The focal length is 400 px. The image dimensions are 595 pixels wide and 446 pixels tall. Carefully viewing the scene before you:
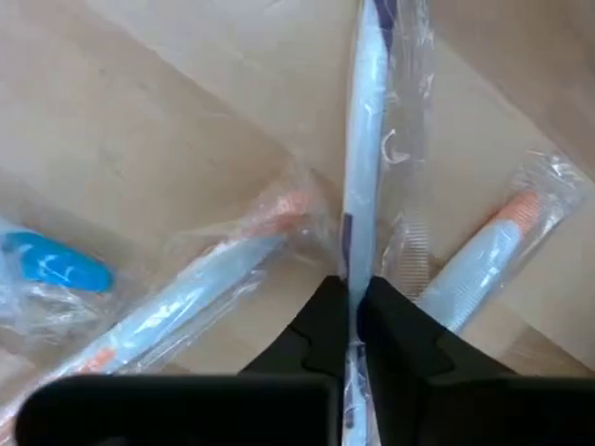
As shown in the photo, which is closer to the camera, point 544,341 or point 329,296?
point 329,296

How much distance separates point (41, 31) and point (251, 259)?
0.069 metres

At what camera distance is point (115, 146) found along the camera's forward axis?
96 mm

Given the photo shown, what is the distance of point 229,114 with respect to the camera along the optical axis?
0.096m

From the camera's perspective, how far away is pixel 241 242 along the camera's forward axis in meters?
0.105

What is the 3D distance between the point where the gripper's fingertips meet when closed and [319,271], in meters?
0.011

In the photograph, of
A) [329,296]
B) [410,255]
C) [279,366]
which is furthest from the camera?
[410,255]

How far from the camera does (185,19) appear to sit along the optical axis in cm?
9.0

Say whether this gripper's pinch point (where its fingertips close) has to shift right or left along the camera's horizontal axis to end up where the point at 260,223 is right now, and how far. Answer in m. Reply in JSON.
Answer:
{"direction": "left", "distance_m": 0.025}

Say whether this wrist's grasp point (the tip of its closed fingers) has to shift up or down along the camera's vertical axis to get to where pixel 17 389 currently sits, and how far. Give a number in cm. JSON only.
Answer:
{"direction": "down", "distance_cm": 2.5}

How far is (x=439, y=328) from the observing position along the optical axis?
7.3 centimetres

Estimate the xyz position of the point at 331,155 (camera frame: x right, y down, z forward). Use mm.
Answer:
(9, -17, 101)

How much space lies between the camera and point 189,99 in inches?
3.73

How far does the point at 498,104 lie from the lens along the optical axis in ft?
0.331

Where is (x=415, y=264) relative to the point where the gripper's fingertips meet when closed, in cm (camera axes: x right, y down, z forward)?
(1.7, -0.7, 0.3)

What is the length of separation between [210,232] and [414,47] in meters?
0.068

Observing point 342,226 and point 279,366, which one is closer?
point 279,366

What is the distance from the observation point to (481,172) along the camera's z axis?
0.346 ft

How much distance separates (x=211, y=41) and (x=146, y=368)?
8.5 cm

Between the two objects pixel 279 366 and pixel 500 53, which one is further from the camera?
pixel 500 53

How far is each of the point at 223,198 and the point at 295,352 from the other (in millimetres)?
49

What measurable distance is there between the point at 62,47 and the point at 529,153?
0.382ft

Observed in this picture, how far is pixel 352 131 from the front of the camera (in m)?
0.100

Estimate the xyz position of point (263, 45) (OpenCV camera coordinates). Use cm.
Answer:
(-0.8, -4.1, 9.3)

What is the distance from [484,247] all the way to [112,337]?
0.103 metres

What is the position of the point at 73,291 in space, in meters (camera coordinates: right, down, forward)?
(-0.055, 0.017, 0.101)

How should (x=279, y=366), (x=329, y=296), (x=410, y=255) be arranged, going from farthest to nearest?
(x=410, y=255) → (x=329, y=296) → (x=279, y=366)
